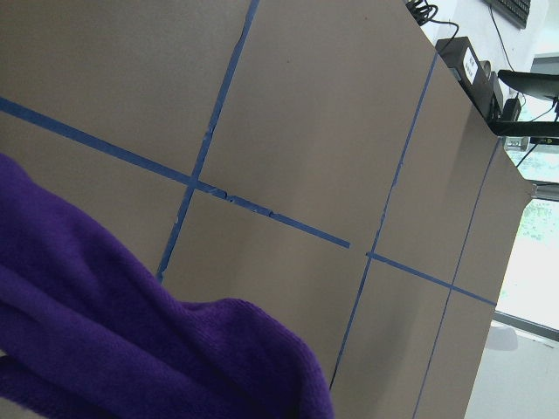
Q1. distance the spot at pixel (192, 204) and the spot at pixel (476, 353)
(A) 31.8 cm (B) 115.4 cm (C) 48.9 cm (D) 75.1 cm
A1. B

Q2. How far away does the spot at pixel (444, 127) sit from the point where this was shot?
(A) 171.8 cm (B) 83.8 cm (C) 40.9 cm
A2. B

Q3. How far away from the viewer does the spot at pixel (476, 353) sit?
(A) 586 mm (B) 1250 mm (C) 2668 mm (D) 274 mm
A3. B

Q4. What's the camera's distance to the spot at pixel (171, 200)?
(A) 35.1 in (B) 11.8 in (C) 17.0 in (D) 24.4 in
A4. C

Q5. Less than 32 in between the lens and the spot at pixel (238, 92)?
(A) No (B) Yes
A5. B

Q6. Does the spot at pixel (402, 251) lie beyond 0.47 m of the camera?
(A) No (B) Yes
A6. B

